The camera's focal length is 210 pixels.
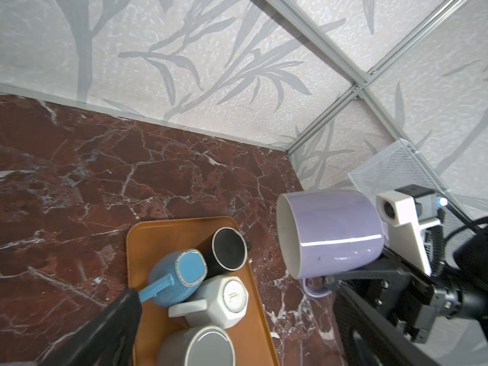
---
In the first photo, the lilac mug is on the right.
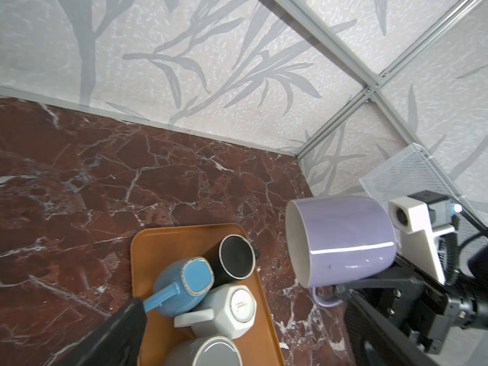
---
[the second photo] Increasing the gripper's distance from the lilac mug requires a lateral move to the left.
